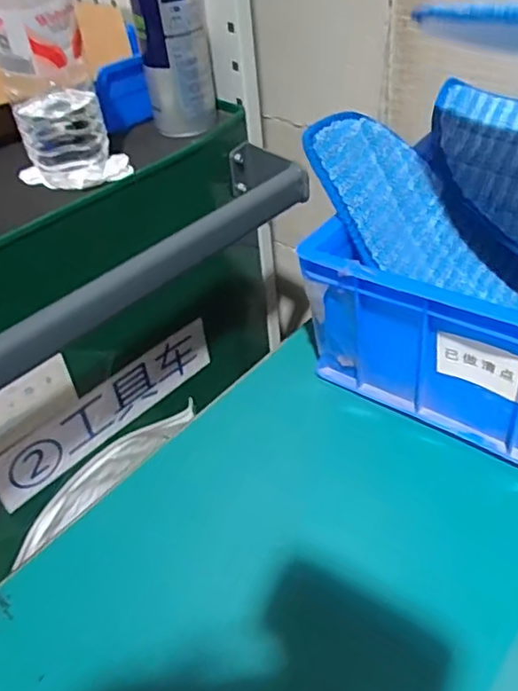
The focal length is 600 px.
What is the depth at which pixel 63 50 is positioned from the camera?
0.457 meters

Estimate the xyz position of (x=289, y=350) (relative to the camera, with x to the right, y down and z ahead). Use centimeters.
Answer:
(2.7, 0.4, 52.2)

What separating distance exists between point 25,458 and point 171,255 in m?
0.244

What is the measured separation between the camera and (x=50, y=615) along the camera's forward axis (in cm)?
38.4

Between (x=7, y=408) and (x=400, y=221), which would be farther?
(x=7, y=408)

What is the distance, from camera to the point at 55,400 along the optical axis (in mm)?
582

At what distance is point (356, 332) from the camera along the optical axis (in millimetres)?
451

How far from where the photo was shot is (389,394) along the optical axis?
0.469m

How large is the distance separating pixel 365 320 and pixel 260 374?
0.114 meters

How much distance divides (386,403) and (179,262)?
21.5cm

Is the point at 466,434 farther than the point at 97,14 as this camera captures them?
No

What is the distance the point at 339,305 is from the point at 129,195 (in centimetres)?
23.8

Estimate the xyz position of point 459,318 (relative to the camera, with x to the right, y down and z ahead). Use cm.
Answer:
(12.7, -1.7, 37.8)

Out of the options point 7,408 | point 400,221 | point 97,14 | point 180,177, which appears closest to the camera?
point 400,221

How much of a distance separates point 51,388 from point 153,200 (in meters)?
0.202

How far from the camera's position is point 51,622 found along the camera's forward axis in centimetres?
38.1

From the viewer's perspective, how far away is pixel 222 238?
55.5 cm

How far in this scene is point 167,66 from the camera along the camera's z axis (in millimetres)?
558

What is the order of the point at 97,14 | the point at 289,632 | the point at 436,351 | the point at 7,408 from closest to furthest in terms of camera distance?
the point at 289,632
the point at 436,351
the point at 7,408
the point at 97,14

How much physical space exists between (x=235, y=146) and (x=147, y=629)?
0.458 m

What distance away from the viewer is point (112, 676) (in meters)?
0.360

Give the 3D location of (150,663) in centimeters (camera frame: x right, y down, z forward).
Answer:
(-6.2, 18.1, 36.1)

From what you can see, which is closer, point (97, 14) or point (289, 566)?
point (289, 566)
